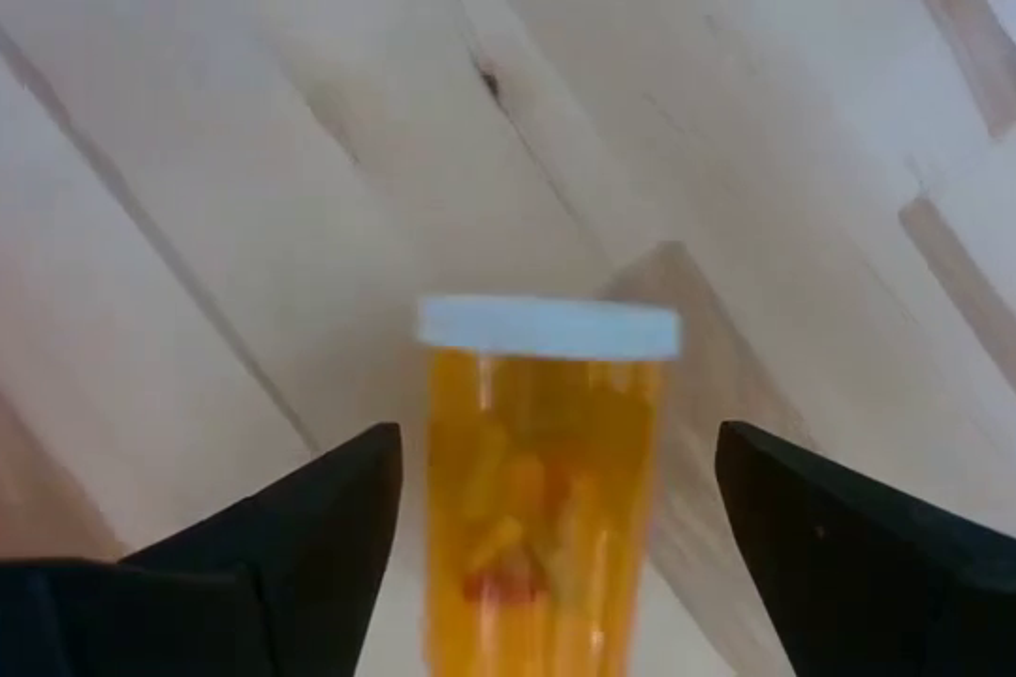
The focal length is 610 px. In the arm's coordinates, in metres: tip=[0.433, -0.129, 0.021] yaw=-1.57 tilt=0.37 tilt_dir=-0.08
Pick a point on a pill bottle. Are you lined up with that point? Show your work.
Pill bottle: pixel (544, 508)
Going straight down, the gripper lands at: (558, 440)
Error right in the picture ≈ -0.003 m
Error up in the picture ≈ -0.014 m
Picture right, in the arm's axes = (cos(yaw), sin(yaw)) = (cos(-1.57), sin(-1.57)) = (0.001, -1.000)
Picture up, in the arm's axes = (-sin(yaw), cos(yaw)) = (1.000, 0.001)
Move = error right * picture right + error up * picture up = -0.003 * (0.001, -1.000) + (-0.014) * (1.000, 0.001) = (-0.014, 0.003) m
New position = tip + move = (0.433, -0.129) + (-0.014, 0.003) = (0.419, -0.126) m
Distance to move = sqrt((-0.014)^2 + 0.003^2) = 0.014 m
Lined up (within 0.02 m)? 0.014 < 0.02, so yes
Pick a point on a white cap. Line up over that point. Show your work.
White cap: pixel (550, 328)
Going straight down, the gripper lands at: (558, 440)
Error right in the picture ≈ -0.002 m
Error up in the picture ≈ 0.022 m
Picture right, in the arm's axes = (cos(yaw), sin(yaw)) = (cos(-1.57), sin(-1.57)) = (0.001, -1.000)
Picture up, in the arm's axes = (-sin(yaw), cos(yaw)) = (1.000, 0.001)
Move = error right * picture right + error up * picture up = -0.002 * (0.001, -1.000) + 0.022 * (1.000, 0.001) = (0.022, 0.002) m
New position = tip + move = (0.433, -0.129) + (0.022, 0.002) = (0.455, -0.127) m
Distance to move = sqrt(0.022^2 + 0.002^2) = 0.022 m
Lined up before the move (within 0.02 m)? 0.022 >= 0.02, so no
